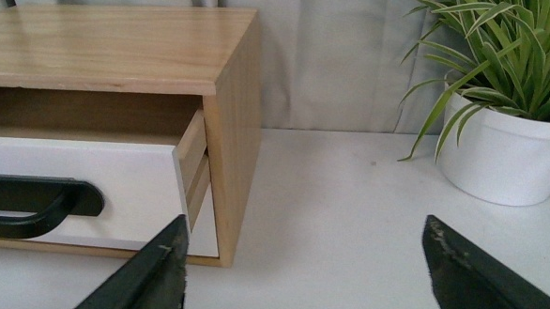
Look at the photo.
Prompt: State the lateral offset of the drawer seen at 108,183 with respect to the gripper tips.
Response: It comes to 11 centimeters to the left.

Prompt: how far till the fingertips are even with the drawer seen at 108,183
Response: 12 centimeters.

